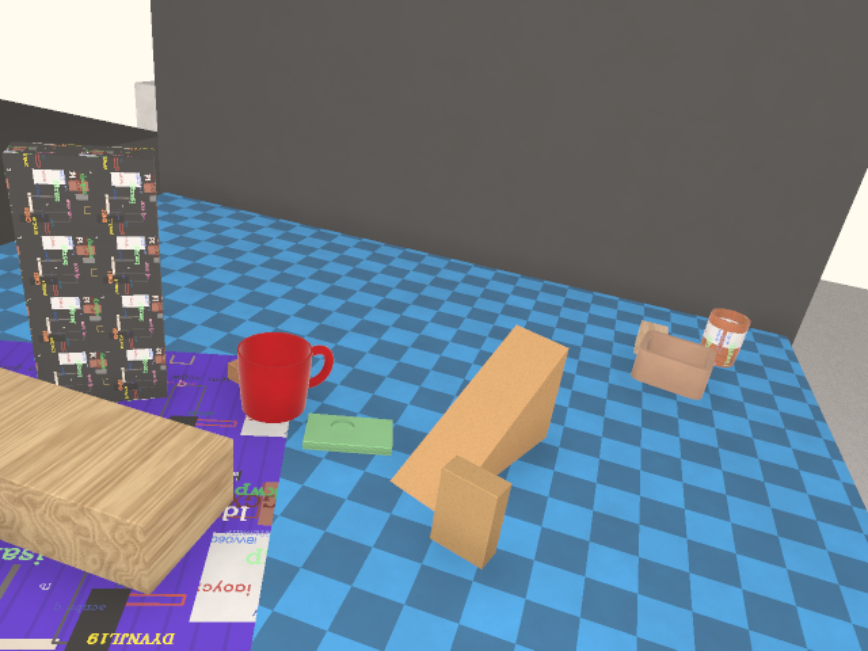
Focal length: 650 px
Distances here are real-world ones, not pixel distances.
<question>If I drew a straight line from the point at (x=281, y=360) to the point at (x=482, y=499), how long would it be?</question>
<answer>28.9 cm.</answer>
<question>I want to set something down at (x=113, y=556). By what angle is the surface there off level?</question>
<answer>90°.</answer>
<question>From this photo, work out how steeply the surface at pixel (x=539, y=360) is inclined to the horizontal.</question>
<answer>31°.</answer>
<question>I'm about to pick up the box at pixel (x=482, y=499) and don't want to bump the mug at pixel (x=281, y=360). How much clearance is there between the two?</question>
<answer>18.9 cm.</answer>
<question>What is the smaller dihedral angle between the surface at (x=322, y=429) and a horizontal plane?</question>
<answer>0°.</answer>
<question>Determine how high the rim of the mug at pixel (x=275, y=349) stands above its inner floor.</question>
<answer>6.3 cm.</answer>
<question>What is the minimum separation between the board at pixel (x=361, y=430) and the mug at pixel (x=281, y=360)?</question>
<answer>1.1 cm.</answer>
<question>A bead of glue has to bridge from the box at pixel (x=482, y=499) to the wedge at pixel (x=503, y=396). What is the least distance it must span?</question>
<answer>0.8 cm.</answer>
